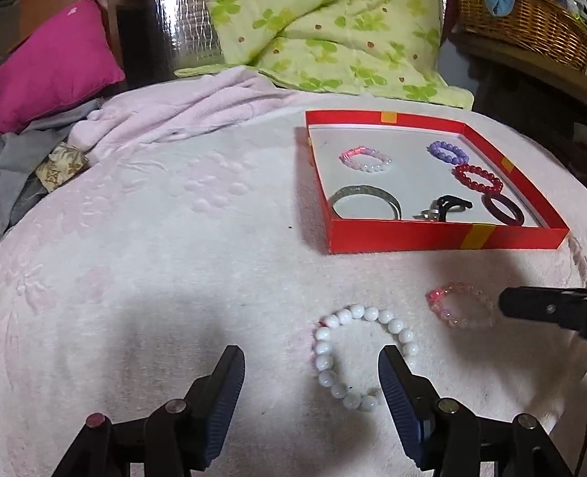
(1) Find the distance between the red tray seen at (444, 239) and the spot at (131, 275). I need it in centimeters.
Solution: 25.4 cm
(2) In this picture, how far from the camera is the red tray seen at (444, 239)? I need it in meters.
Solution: 0.203 m
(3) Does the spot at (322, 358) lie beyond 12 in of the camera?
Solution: no
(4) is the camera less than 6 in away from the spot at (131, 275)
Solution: no
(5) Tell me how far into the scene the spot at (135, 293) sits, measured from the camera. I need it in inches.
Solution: 7.6 in
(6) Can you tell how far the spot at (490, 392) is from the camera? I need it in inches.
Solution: 4.9 in
